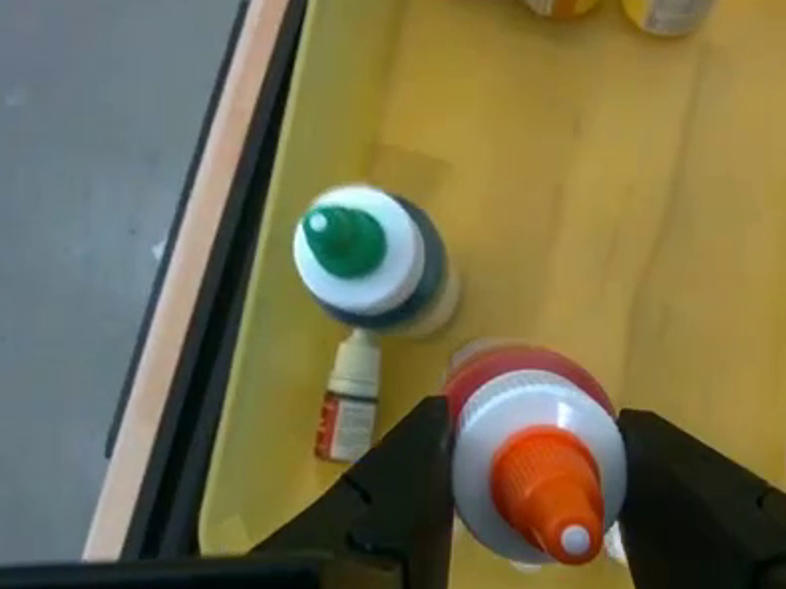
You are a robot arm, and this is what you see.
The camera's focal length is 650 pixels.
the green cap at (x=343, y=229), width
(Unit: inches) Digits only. 0.6
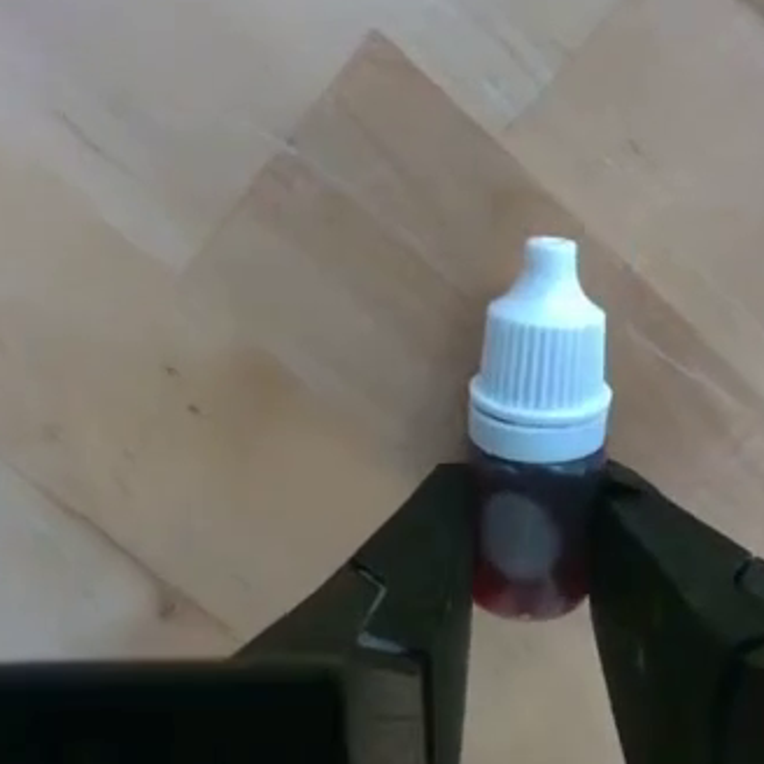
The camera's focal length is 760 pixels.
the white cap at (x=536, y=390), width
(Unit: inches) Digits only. 0.6
